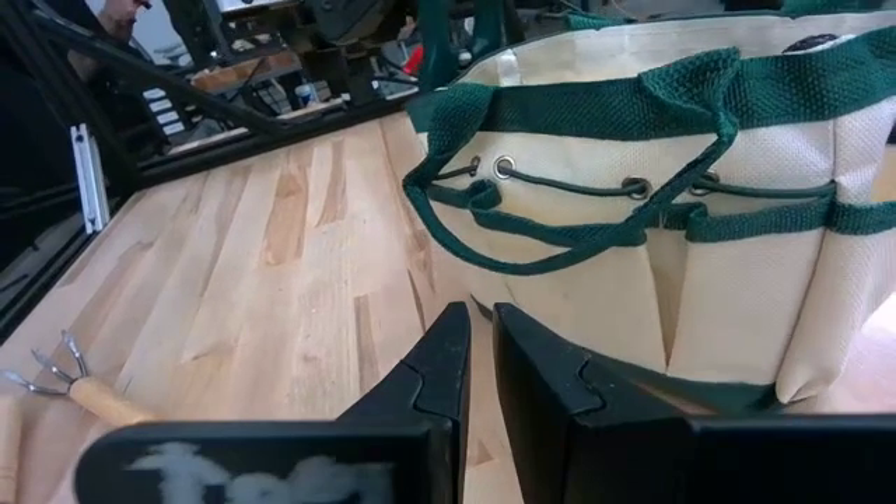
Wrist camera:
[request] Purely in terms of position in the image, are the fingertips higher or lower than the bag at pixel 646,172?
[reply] Lower.
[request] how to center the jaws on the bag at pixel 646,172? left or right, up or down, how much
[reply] 5.1cm right, 2.8cm up.
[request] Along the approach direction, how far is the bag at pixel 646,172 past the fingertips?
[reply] 4.3cm.
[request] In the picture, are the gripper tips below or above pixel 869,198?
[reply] Below.
